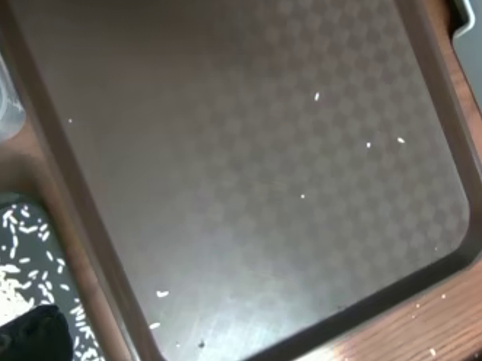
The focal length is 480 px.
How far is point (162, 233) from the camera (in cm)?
33.3
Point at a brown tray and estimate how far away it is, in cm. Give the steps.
Pixel: (210, 26)
Endpoints: (55, 158), (420, 12)
Span in pixels = √((420 - 55)² + (158 - 12)²) = 393 px
Real span ≈ 29.9 cm
Distance from the camera = focal length × real span / span in pixels = 480 × 29.9 / 393 = 36.5 cm
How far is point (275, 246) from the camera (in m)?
0.354
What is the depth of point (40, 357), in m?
0.085
